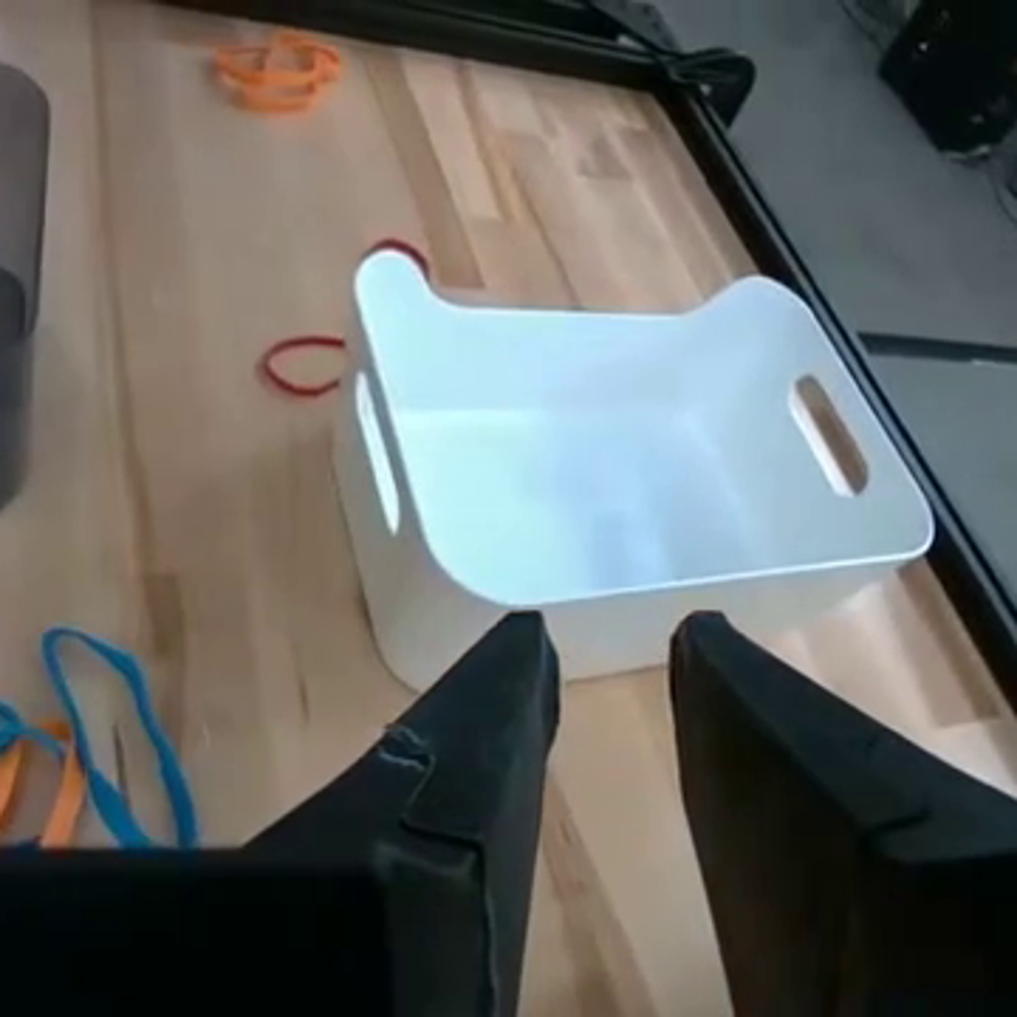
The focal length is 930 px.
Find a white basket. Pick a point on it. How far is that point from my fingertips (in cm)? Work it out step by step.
Where the fingertips would meet: at (631, 661), depth: about 10.9 cm
White basket: at (611, 484), depth: about 39.4 cm
Ahead = object depth - fingertip depth = 39.4 - 10.9 = 28.5 cm
Right of the fingertips: about 1.9 cm
Down from the fingertips: about -2.7 cm
Straight-line distance = sqrt(ahead^2 + right^2 + down^2) = sqrt(28.5^2 + 1.9^2 + (-2.7)^2) = 28.7 cm
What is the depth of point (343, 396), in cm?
32.7
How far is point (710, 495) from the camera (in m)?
0.412
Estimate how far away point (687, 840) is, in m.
0.316
